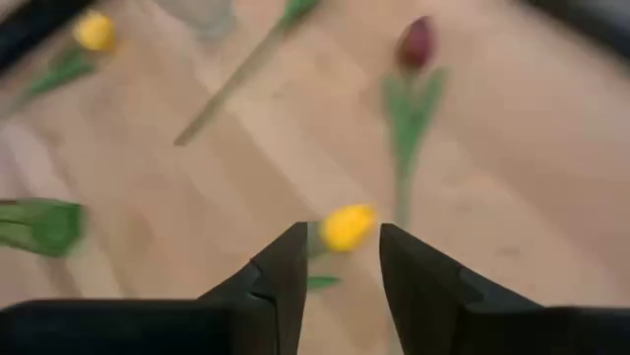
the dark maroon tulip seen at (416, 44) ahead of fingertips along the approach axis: 23.7 cm
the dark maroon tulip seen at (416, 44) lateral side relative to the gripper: Right
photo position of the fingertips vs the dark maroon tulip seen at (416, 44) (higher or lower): Lower
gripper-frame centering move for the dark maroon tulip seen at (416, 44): Right 8.6 cm / up 7.0 cm
